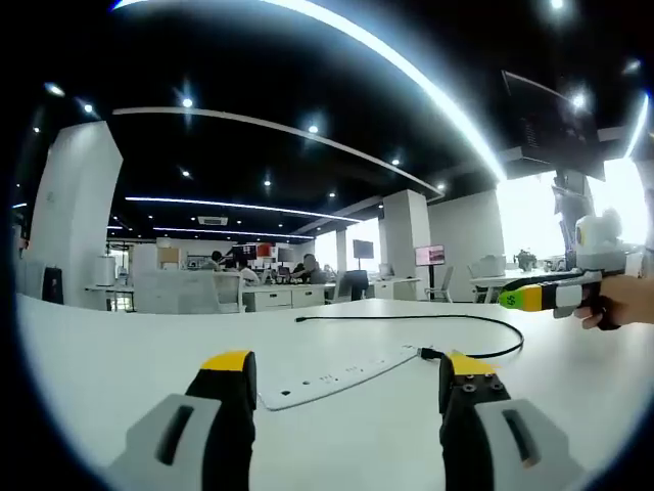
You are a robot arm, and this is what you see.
How far away from the viewer does the black USB plug at x=429, y=354 sit?
A: 0.4 m B: 0.3 m C: 0.2 m
Answer: B
What is the distance between the camera and the spot at pixel x=265, y=224?
A: 8.8 m B: 4.3 m C: 6.2 m D: 3.1 m
Answer: C
What depth does the camera see the spot at pixel x=264, y=327 at?
A: 1.1 m B: 0.5 m
Answer: B
Which of the white power strip at x=337, y=378 or the spot at pixel x=308, y=167 is the shorter distance from the camera?
A: the white power strip at x=337, y=378 B: the spot at pixel x=308, y=167
Answer: A
Please compare the spot at pixel x=333, y=241 and the spot at pixel x=509, y=327 and say which is nearer to the camera.
A: the spot at pixel x=333, y=241 B: the spot at pixel x=509, y=327
Answer: B
Estimate depth: the spot at pixel x=388, y=118.
A: 1.2 m B: 0.6 m C: 0.3 m D: 2.5 m
Answer: D
